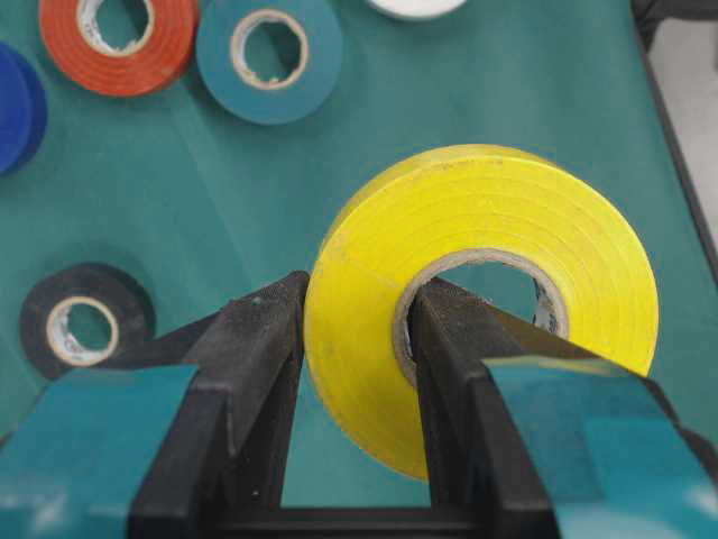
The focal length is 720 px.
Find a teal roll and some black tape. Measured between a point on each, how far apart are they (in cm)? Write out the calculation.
Teal roll: at (273, 101), depth ≈ 35.1 cm
Black tape: at (103, 283), depth ≈ 36.7 cm
Difference in the image plane ≈ 12.6 cm
Depth difference = 36.7 - 35.1 = 1.6 cm
Total distance = √(difference in the image plane² + depth difference²) = √(12.6² + 1.6²) = 12.7 cm
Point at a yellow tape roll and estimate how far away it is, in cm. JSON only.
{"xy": [452, 207], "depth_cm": 13.0}
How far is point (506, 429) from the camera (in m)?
0.078
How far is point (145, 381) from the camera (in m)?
0.088
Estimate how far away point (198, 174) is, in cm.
37.5
